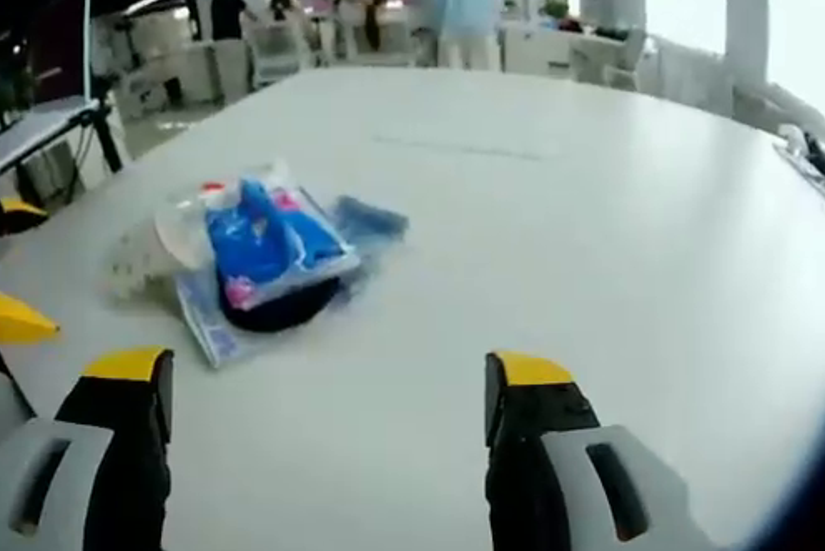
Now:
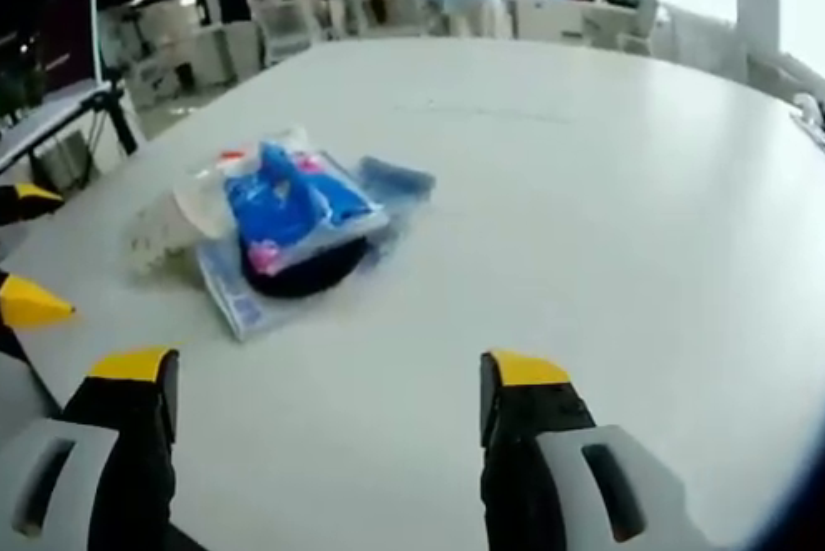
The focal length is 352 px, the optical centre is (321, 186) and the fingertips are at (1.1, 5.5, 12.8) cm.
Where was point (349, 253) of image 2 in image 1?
[320, 292]
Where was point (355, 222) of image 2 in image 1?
[327, 263]
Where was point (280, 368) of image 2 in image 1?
[256, 398]
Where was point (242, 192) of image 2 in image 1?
[221, 225]
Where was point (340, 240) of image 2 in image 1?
[312, 280]
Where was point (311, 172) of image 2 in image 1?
[289, 209]
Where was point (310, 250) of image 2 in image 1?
[283, 288]
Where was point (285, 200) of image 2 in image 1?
[261, 237]
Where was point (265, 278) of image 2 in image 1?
[240, 313]
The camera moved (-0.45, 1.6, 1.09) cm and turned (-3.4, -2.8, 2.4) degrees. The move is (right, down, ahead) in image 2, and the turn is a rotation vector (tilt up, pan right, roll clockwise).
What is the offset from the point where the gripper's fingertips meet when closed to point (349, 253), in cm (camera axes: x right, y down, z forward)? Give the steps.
Match in image 1: (320, 292)
Lens distortion: too large to triangulate
Estimated depth ≈ 26.5 cm
Right of the camera = (x - centre x) × depth / focal length = (349 - 321) × 26.5 / 352 = 2.1 cm
Down from the camera = (y - centre y) × depth / focal length = (253 - 186) × 26.5 / 352 = 5.0 cm
From the fingertips = (right, down, depth) - fingertips = (2.1, 5.0, 26.5) - (1.1, 5.5, 12.8) = (1.0, -0.5, 13.7) cm
Between the fingers? no
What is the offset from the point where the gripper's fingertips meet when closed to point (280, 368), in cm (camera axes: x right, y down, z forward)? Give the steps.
Match in image 1: (256, 398)
Lens distortion: too large to triangulate
Estimated depth ≈ 20.9 cm
Right of the camera ≈ -2.7 cm
Down from the camera ≈ 12.0 cm
From the fingertips = (right, down, depth) - fingertips = (-2.7, 12.0, 20.9) - (1.1, 5.5, 12.8) = (-3.8, 6.5, 8.1) cm
Between the fingers? no
